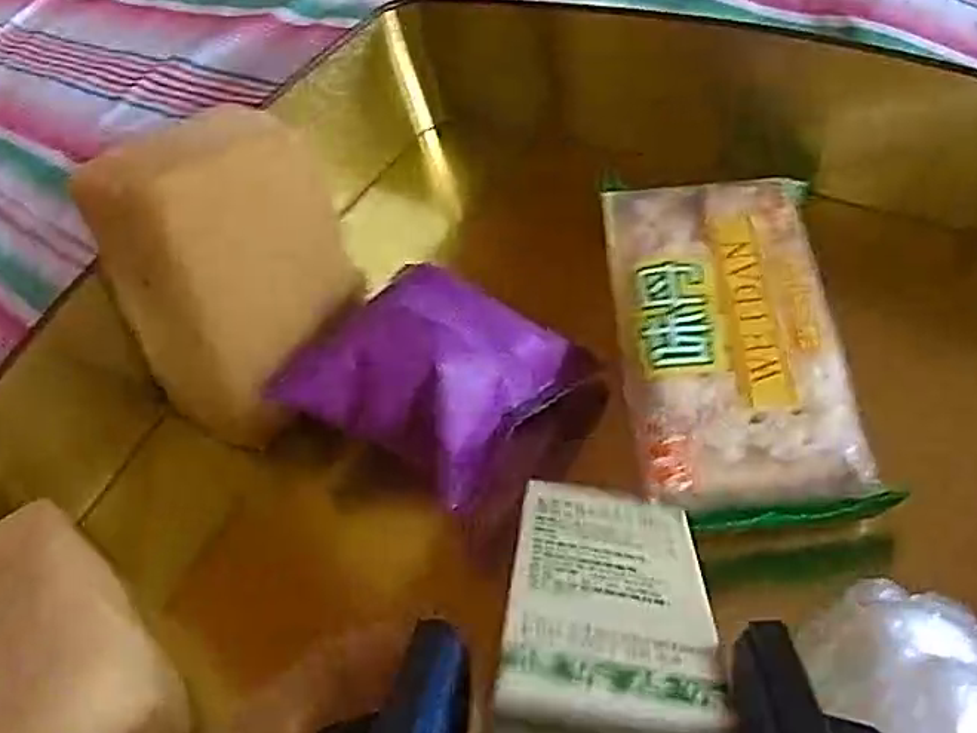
<question>Would light from a torch held at the purple packet @ x=442, y=390 have to travel left or right across the picture to reach the snack packet @ x=739, y=346?
[1] right
[2] left</question>
<answer>[1] right</answer>
<question>After a quarter turn to the left, which edge would the snack packet @ x=739, y=346 be closer to, the bottom or top?
[1] bottom
[2] top</question>
<answer>[2] top</answer>
